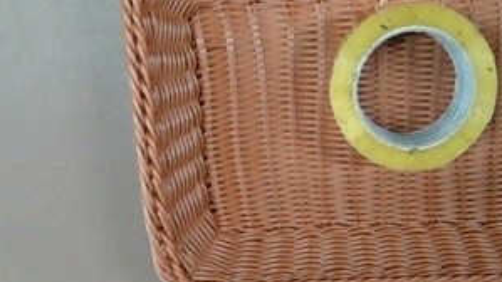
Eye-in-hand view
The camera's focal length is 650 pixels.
In reality, the tape is 11.2 centimeters wide.
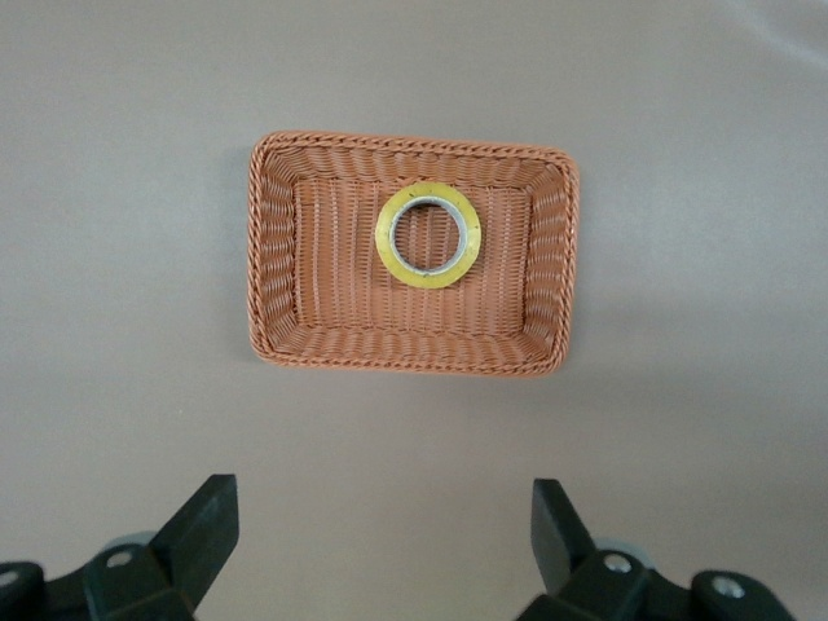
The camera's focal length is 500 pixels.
In reality, the brown basket is 24.6 centimeters wide.
